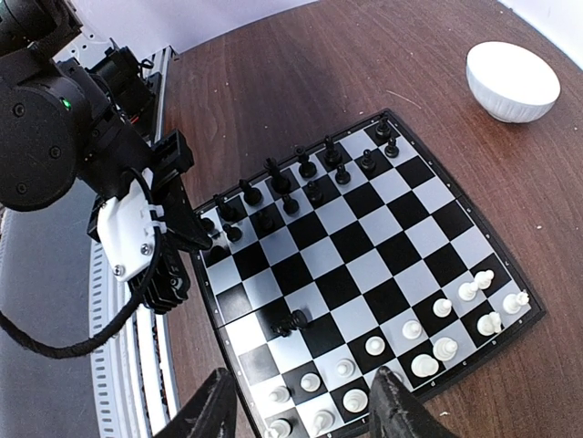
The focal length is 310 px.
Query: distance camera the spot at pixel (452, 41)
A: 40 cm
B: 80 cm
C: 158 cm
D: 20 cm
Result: A
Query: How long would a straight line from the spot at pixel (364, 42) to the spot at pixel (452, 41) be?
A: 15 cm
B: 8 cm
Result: A
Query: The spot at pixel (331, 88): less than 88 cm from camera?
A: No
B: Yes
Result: B
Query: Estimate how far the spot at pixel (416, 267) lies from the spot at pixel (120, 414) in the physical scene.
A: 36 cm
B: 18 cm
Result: A
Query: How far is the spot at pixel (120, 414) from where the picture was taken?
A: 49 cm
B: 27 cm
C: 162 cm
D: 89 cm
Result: B
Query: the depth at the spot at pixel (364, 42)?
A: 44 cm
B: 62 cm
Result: A
